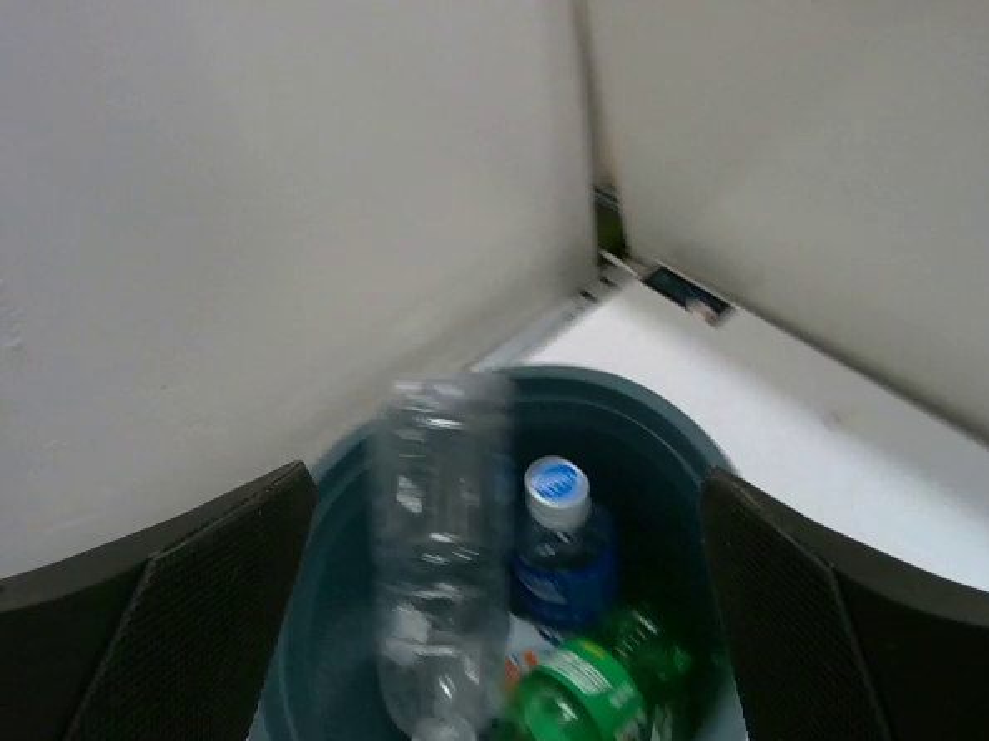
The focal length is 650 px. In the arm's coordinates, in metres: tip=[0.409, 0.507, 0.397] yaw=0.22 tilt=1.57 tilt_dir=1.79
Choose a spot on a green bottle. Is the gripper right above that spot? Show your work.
Green bottle: pixel (574, 715)
Where the gripper would land: (629, 716)
Gap right in the picture ~ -0.024 m
Gap up in the picture ~ -0.002 m
Picture right, in the arm's axes = (cos(yaw), sin(yaw)) = (cos(0.22), sin(0.22)) = (0.976, 0.218)
Picture up, in the arm's axes = (-sin(yaw), cos(yaw)) = (-0.218, 0.976)
Move = gap right * picture right + gap up * picture up = -0.024 * (0.976, 0.218) + (-0.002) * (-0.218, 0.976) = (-0.023, -0.007) m
New position = tip + move = (0.409, 0.507) + (-0.023, -0.007) = (0.386, 0.500) m
Length of the move = sqrt((-0.023)**2 + (-0.007)**2) = 0.024 m
Lined up (within 0.02 m)? 0.024 >= 0.02, so no
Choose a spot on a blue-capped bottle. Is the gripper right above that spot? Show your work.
Blue-capped bottle: pixel (567, 539)
Where the gripper would land: (629, 716)
Gap right in the picture ~ -0.024 m
Gap up in the picture ~ 0.089 m
Picture right, in the arm's axes = (cos(yaw), sin(yaw)) = (cos(0.22), sin(0.22)) = (0.976, 0.218)
Picture up, in the arm's axes = (-sin(yaw), cos(yaw)) = (-0.218, 0.976)
Move = gap right * picture right + gap up * picture up = -0.024 * (0.976, 0.218) + 0.089 * (-0.218, 0.976) = (-0.043, 0.082) m
New position = tip + move = (0.409, 0.507) + (-0.043, 0.082) = (0.366, 0.589) m
Length of the move = sqrt((-0.043)**2 + 0.082**2) = 0.093 m
Lined up (within 0.02 m)? 0.093 >= 0.02, so no
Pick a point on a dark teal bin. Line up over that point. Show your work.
Dark teal bin: pixel (326, 740)
Where the gripper would land: (629, 716)
Gap right in the picture ~ -0.130 m
Gap up in the picture ~ -0.015 m
Picture right, in the arm's axes = (cos(yaw), sin(yaw)) = (cos(0.22), sin(0.22)) = (0.976, 0.218)
Picture up, in the arm's axes = (-sin(yaw), cos(yaw)) = (-0.218, 0.976)
Move = gap right * picture right + gap up * picture up = -0.130 * (0.976, 0.218) + (-0.015) * (-0.218, 0.976) = (-0.124, -0.043) m
New position = tip + move = (0.409, 0.507) + (-0.124, -0.043) = (0.285, 0.464) m
Length of the move = sqrt((-0.124)**2 + (-0.043)**2) = 0.131 m
Already lined up (within 0.02 m)? 0.131 >= 0.02, so no
